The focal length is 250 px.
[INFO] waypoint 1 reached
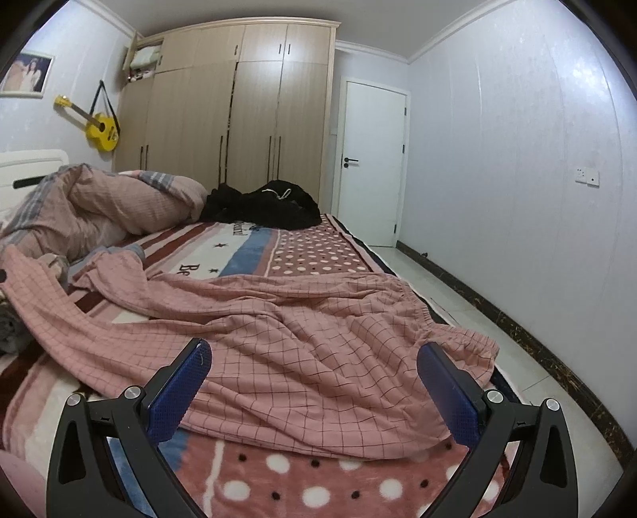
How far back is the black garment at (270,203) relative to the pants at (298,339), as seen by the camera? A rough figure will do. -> 29 in
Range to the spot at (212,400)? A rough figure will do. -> 7 in
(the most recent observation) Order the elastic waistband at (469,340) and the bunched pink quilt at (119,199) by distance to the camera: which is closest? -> the elastic waistband
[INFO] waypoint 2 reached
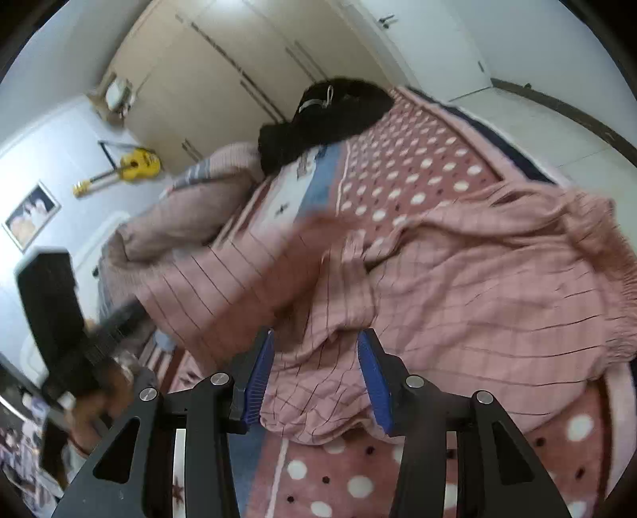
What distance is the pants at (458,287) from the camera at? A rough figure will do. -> 6 in
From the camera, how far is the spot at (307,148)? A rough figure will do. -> 33 in
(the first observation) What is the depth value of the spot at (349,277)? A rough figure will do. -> 19 in
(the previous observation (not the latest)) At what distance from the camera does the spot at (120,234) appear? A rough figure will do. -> 31 in
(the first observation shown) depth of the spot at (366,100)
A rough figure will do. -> 90 in
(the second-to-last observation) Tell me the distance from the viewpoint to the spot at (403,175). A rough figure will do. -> 105 in
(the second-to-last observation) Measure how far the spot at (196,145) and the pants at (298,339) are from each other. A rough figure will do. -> 86 in
